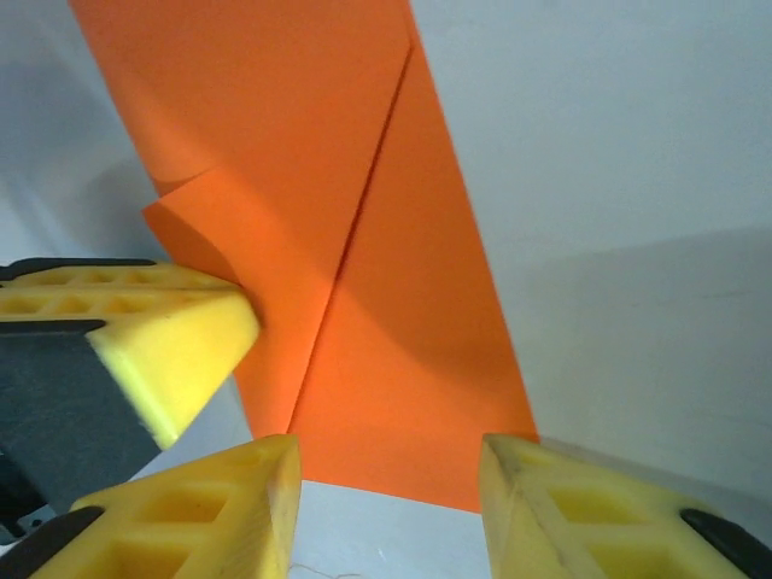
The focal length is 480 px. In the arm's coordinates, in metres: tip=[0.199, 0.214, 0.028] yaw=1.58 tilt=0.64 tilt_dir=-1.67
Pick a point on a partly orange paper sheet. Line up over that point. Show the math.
Partly orange paper sheet: at (285, 123)
Going straight down, the gripper lands at: (438, 411)
Offset right in the image ≈ -0.042 m
Offset up in the image ≈ 0.060 m
Image right, in the arm's axes = (cos(yaw), sin(yaw)) = (cos(1.58), sin(1.58)) = (-0.009, 1.000)
Image up, in the arm's axes = (-sin(yaw), cos(yaw)) = (-1.000, -0.009)
Move = offset right × image right + offset up × image up = -0.042 × (-0.009, 1.000) + 0.060 × (-1.000, -0.009) = (-0.060, -0.043) m
Goal = tip + move = (0.199, 0.214) + (-0.060, -0.043) = (0.139, 0.171) m
Length of the move = √((-0.060)² + (-0.043)²) = 0.074 m
Lined up before moving (within 0.02 m)? 0.074 ≥ 0.02, so no
